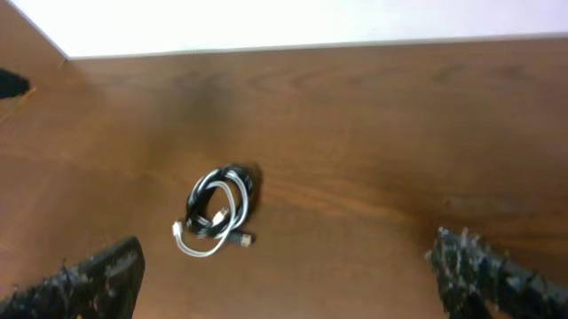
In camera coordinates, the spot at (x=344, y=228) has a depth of 36.1 centimeters.
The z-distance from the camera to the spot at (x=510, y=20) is 43.7 centimeters.
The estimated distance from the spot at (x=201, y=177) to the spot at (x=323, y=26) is 35.4 centimeters.
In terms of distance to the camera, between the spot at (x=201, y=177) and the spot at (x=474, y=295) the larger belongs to the spot at (x=201, y=177).
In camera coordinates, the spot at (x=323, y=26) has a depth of 53.6 centimeters.
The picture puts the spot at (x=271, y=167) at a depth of 44.4 centimeters.
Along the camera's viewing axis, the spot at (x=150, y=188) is 49.1 centimeters out.
